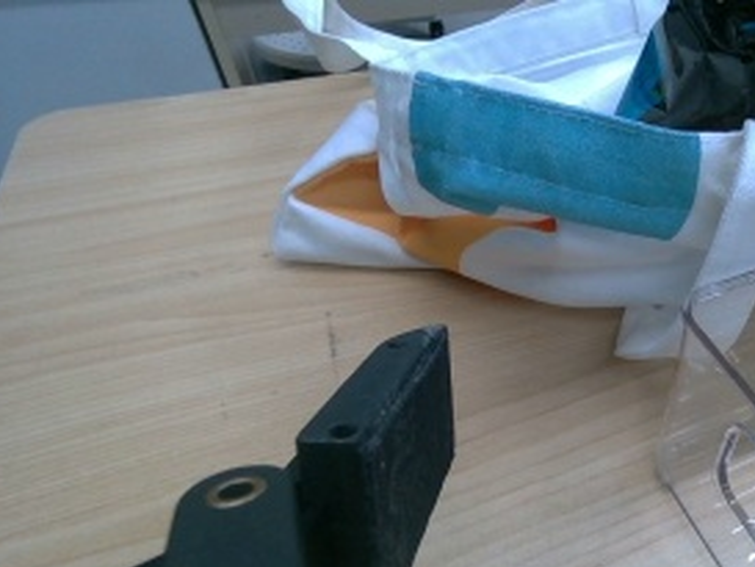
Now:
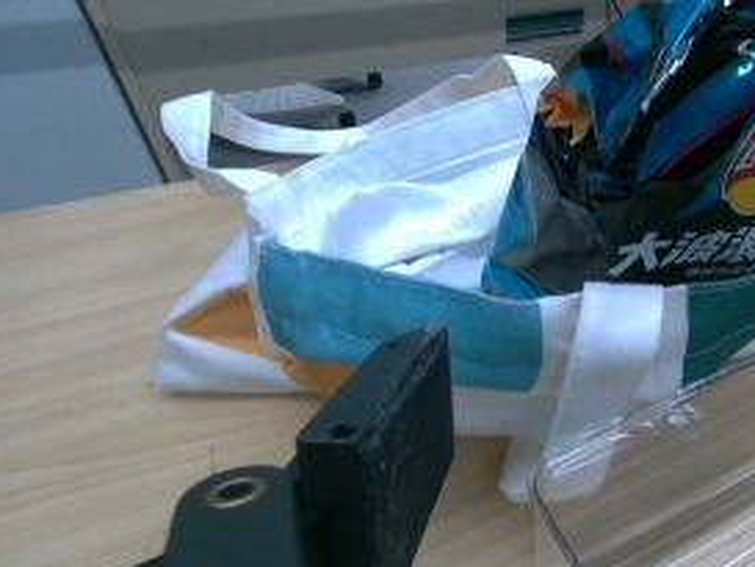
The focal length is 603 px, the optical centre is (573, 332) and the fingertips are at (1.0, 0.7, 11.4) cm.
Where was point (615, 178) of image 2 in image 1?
out of view
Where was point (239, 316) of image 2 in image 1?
[353, 190]
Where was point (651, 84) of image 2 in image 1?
out of view
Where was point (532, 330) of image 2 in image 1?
[690, 165]
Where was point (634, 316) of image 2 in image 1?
out of view
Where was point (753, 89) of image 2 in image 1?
out of view
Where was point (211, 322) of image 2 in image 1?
[329, 192]
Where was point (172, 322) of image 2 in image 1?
[293, 189]
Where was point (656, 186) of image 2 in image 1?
out of view
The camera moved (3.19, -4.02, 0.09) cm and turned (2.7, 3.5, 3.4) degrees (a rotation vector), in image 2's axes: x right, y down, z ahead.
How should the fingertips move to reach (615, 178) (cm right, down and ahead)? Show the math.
Same point in image 1: out of view, so can't triangulate
Depth ≈ 19.1 cm
Right of the camera = (x - centre x) × depth / focal length = (615 - 573) × 19.1 / 603 = 1.3 cm
Down from the camera = (y - centre y) × depth / focal length = (178 - 332) × 19.1 / 603 = -4.9 cm
From the fingertips = (right, down, depth) - fingertips = (1.3, -4.9, 19.1) - (1.0, 0.7, 11.4) = (0.3, -5.6, 7.7) cm
Would the fingertips close on that exact spot? no
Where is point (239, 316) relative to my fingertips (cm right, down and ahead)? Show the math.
Same point in image 1: (353, 190)
Lens distortion: small
Corrected for the turn = (353, 190) rotated by (-2.7, -3.5, -3.4) degrees = (305, 231)
Disparity in y = 231 - 316 = -85 px
Pixels from centre = 231 - 332 = -101 px
Depth = (focal length × move down - pixels from centre × move ahead) / disparity = (603 × (-4.02) - (-101) × 0.09) / (-85) = (-2424.06 - (-9.09)) / (-85) = -2414.97 / (-85) = 28.4 cm
Right of the camera ≈ -15.9 cm
Down from the camera ≈ -0.8 cm
From the fingertips = (right, down, depth) - fingertips = (-15.9, -0.8, 28.4) - (1.0, 0.7, 11.4) = (-16.9, -1.5, 17.0) cm
Would the fingertips close on that exact spot? no
